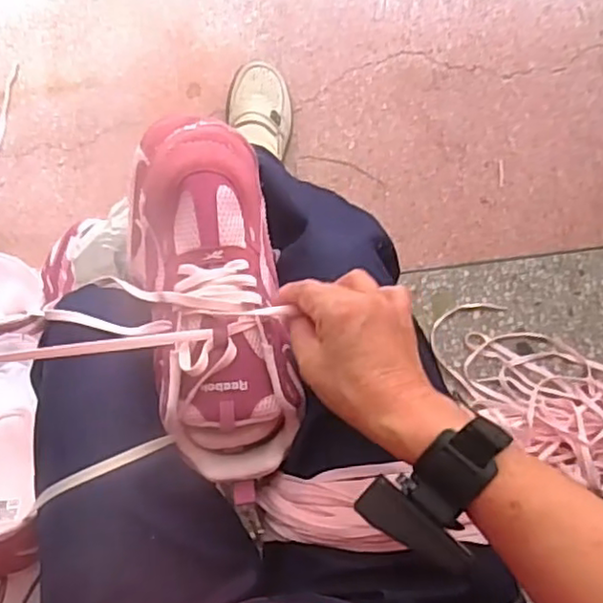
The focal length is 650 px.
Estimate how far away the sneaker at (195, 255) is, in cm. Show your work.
Edge pixels: (173, 121), (249, 506)
Physical size parallel to the image plane ≈ 30.7 cm
Size in the image = √((249 − 173)² + (506 − 121)²) = 392 px
Distance = focal length × physical size ÷ size in the image = 650 × 30.7 ÷ 392 = 50.9 cm
